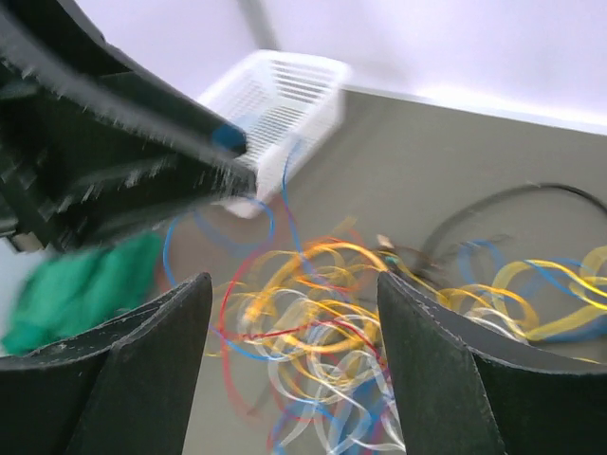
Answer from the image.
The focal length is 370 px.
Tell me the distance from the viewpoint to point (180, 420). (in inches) Around 4.3 in
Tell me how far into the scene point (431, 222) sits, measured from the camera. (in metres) Around 0.529 m
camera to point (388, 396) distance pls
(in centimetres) Around 41.5 cm
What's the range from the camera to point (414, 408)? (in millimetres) Around 102 mm
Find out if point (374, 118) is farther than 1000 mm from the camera No
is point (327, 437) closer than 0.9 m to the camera Yes
